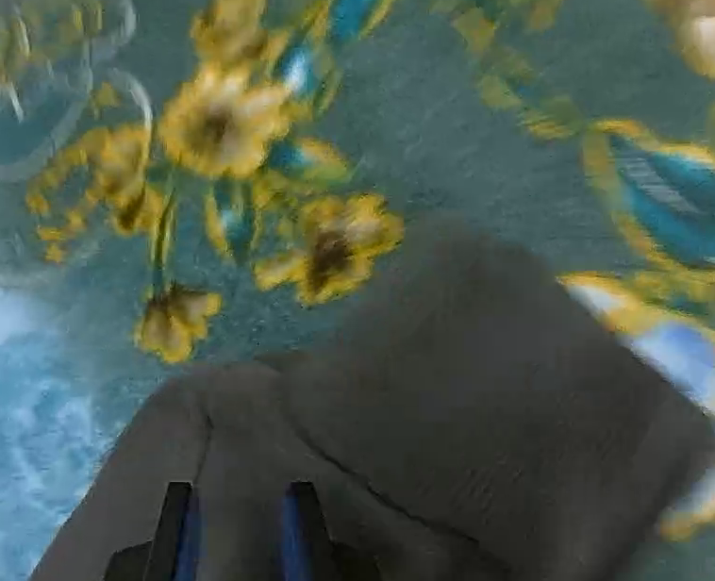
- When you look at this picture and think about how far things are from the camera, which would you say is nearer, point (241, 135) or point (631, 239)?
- Point (631, 239)
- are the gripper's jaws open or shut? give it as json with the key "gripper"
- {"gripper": "open"}
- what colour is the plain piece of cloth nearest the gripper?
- it's dark grey.
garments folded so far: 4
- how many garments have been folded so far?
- 4 garments have been folded so far.
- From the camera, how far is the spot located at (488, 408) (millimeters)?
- Approximately 147 millimeters
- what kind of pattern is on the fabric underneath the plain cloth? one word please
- floral
